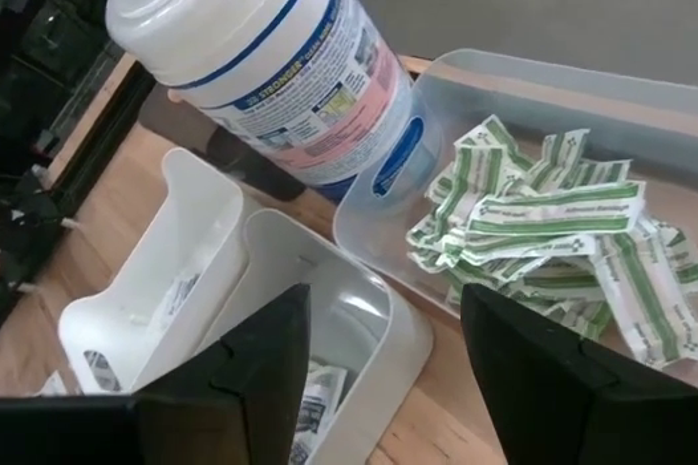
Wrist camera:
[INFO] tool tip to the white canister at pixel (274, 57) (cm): 13.4
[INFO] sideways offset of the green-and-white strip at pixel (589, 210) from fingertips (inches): 4.1 right
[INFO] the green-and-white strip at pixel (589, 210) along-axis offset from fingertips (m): 0.098
